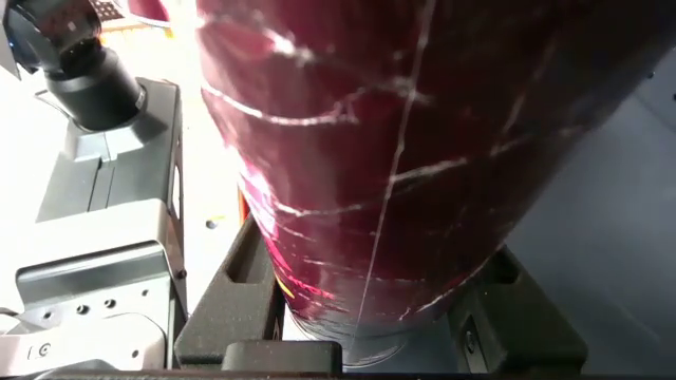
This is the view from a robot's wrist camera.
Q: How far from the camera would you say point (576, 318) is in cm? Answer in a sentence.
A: In this image, the depth of point (576, 318) is roughly 18.3 cm.
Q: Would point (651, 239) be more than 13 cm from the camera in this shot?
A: yes
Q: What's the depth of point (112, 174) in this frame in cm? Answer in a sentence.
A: The picture puts point (112, 174) at a depth of 36.6 cm.
